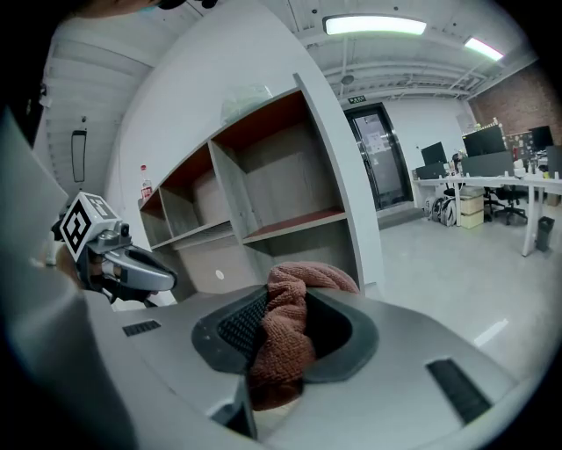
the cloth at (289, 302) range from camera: 0.089 metres
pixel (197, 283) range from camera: 0.659 metres
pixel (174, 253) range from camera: 0.626 metres
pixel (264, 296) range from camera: 0.091 metres
